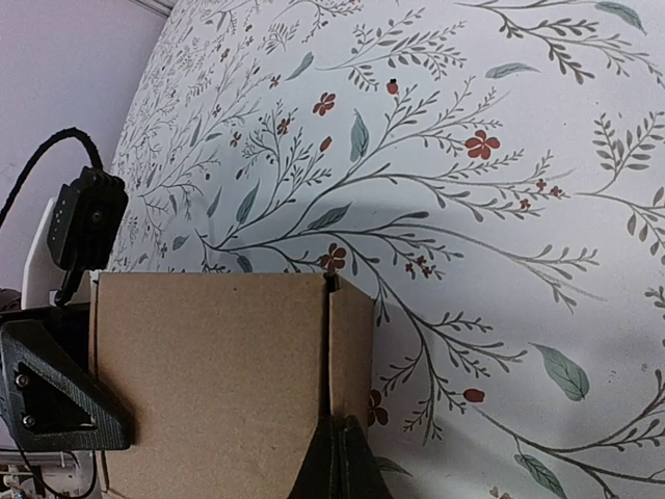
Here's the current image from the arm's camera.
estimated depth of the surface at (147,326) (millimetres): 128
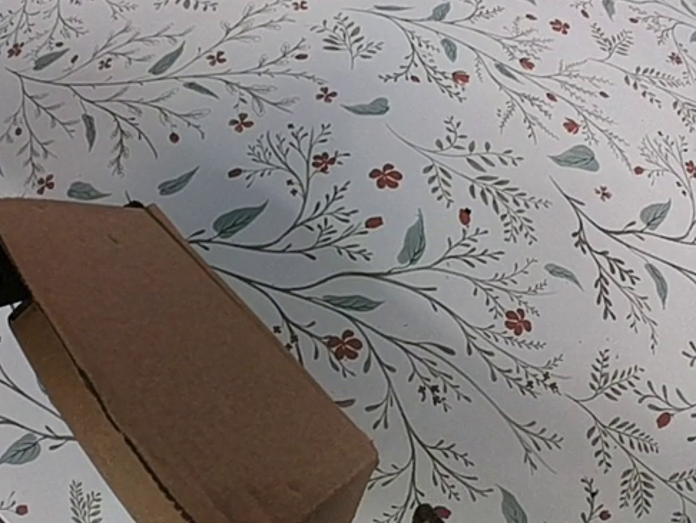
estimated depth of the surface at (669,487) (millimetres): 203
